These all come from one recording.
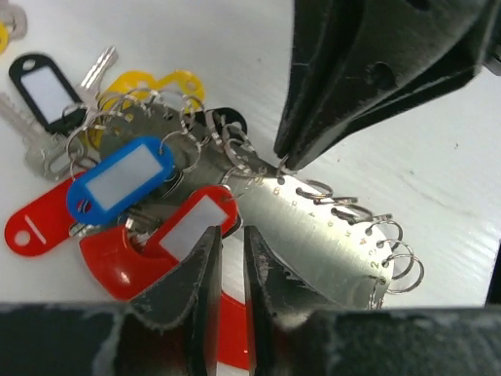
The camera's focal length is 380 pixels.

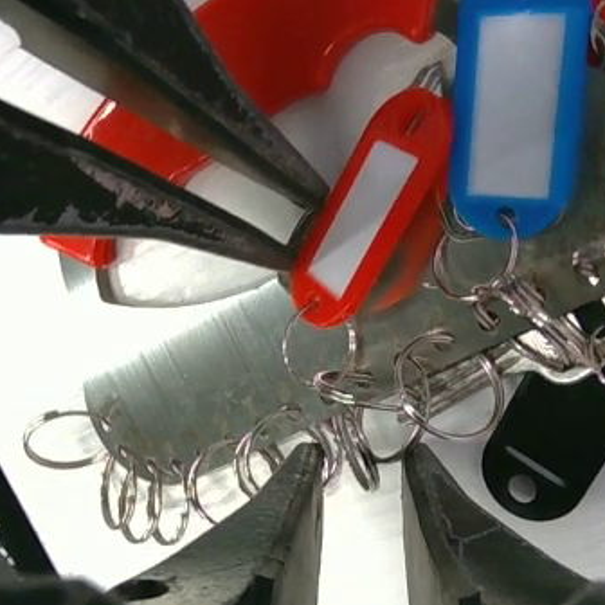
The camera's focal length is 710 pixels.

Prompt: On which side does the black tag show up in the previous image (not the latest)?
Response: left

